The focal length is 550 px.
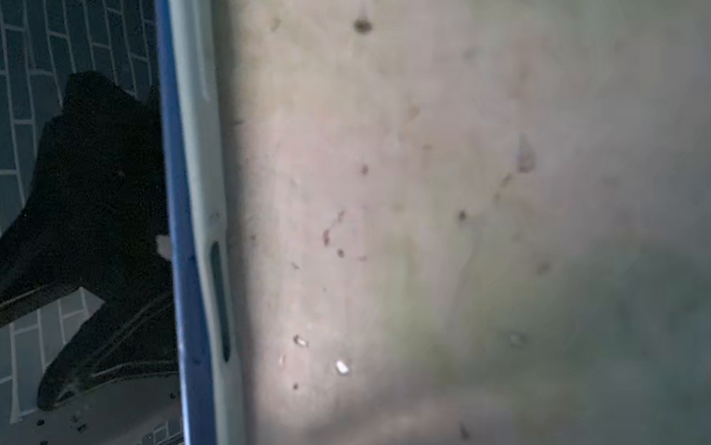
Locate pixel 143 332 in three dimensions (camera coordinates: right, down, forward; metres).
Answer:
(-0.041, 0.020, 0.100)

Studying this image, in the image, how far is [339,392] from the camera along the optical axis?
96mm

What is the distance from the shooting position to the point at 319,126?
90 mm

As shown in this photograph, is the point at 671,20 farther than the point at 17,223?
No

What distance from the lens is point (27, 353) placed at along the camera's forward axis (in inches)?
4.06

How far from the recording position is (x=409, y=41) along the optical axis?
8.4cm

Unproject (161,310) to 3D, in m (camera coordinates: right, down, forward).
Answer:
(-0.037, 0.016, 0.099)

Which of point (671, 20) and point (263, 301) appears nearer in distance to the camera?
point (671, 20)

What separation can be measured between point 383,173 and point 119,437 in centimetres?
7.3

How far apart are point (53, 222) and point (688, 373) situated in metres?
0.106

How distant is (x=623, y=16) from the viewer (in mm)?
76

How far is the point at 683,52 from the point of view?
0.074 m

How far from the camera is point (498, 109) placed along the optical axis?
81mm

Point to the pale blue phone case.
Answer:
[202, 183]

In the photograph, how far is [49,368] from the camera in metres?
0.104

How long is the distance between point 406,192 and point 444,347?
0.075 ft

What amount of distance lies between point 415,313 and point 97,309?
2.43 inches
